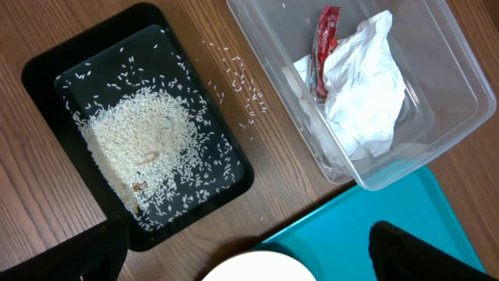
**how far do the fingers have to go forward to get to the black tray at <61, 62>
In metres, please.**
Approx. 0.267 metres

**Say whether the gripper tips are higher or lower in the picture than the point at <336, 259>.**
Higher

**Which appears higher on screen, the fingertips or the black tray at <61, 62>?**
The black tray at <61, 62>

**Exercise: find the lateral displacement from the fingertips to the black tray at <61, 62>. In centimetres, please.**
Left by 24.7 centimetres

